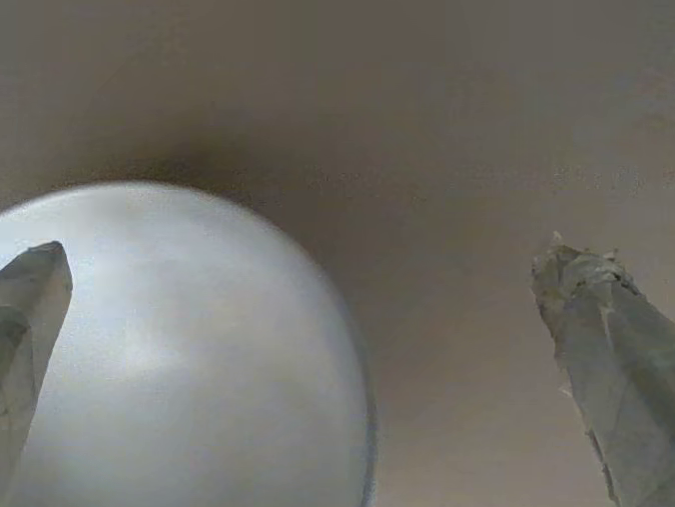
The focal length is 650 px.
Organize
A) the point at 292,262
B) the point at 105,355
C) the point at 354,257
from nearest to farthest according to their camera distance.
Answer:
the point at 292,262 → the point at 105,355 → the point at 354,257

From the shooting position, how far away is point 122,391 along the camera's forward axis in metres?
0.18

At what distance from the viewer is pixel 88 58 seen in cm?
25.8

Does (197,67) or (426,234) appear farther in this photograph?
(197,67)

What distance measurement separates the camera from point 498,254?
0.22m

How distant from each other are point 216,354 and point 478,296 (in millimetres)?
88

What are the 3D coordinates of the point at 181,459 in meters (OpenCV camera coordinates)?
(-0.045, 0.059, 0.176)

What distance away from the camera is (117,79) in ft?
0.83

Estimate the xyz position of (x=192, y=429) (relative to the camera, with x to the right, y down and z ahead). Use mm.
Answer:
(-42, 51, 180)

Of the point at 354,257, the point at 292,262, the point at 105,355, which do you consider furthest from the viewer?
the point at 354,257

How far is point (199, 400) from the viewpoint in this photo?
18.1cm

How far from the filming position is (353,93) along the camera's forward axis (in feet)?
0.83

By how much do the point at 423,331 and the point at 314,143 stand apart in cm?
8.2

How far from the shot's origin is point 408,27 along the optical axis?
27.0 centimetres

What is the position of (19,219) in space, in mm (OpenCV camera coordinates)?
(-81, -9, 155)

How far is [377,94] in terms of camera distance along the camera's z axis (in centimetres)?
25.4

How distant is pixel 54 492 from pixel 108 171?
0.385 feet

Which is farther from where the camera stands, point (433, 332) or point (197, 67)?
point (197, 67)

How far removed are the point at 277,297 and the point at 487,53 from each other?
6.02 inches

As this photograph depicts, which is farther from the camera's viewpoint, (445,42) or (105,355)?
(445,42)

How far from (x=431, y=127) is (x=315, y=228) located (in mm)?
61

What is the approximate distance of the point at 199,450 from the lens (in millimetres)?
177
